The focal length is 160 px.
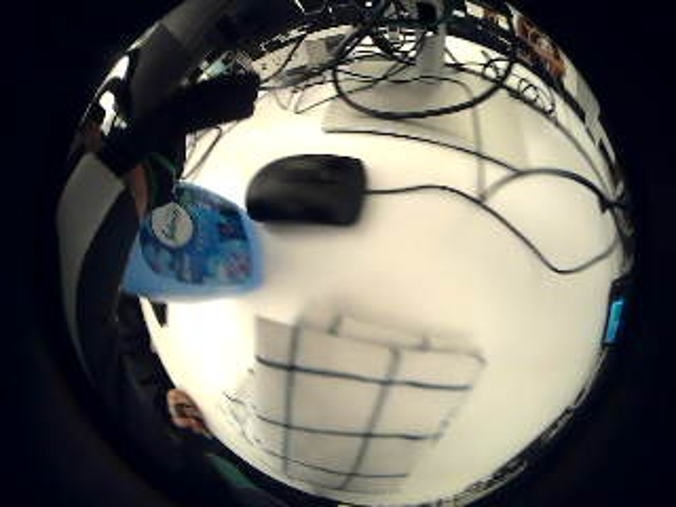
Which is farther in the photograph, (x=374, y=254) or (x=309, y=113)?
(x=309, y=113)

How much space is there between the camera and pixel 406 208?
0.119 m

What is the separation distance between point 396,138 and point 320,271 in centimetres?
14.7

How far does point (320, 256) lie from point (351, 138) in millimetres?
126

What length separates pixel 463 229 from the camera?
0.105 m

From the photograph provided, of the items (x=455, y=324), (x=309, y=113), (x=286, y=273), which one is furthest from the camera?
(x=309, y=113)

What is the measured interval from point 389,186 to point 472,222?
2.92 inches

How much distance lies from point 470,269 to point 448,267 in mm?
18

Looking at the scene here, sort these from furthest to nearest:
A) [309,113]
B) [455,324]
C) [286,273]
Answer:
[309,113] > [286,273] > [455,324]

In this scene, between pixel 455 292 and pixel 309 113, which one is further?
pixel 309 113

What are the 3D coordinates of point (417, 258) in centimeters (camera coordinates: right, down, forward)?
(5.3, 1.0, 10.8)

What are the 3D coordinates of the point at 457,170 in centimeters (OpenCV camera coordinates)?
(10.3, -6.7, 11.5)

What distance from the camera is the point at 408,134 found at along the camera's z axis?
132 mm

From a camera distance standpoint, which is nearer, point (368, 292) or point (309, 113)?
point (368, 292)

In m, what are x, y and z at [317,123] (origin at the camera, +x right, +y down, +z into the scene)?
(-0.031, -0.150, 0.166)

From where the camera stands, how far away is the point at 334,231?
126 mm

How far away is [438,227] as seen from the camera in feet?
0.360

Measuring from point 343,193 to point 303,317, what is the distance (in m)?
0.099

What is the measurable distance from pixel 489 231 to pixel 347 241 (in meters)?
0.117

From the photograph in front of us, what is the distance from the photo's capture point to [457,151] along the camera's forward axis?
0.119m

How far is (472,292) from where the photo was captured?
93 millimetres

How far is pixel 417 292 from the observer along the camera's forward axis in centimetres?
10.2

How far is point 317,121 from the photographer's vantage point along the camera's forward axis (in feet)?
0.549
